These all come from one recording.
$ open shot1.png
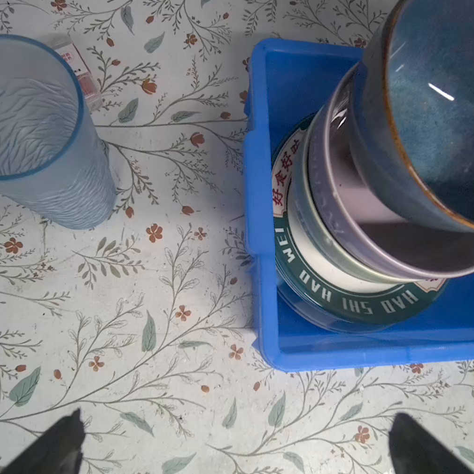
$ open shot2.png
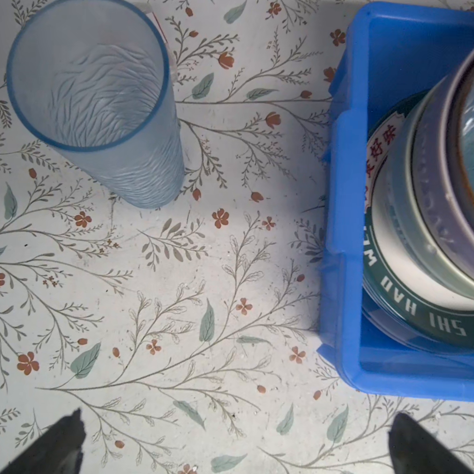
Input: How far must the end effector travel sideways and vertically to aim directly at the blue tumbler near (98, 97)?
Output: 3.7 inches left; 3.1 inches up
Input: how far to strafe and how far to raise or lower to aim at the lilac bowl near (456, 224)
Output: 4.7 inches right; 1.0 inches up
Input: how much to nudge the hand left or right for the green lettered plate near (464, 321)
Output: 7.3 inches right
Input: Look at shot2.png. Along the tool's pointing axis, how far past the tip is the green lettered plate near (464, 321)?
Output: approx. 5.3 inches
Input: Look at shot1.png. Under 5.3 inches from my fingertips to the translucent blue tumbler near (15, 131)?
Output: no
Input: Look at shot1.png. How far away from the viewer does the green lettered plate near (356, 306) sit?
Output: approx. 11.2 inches
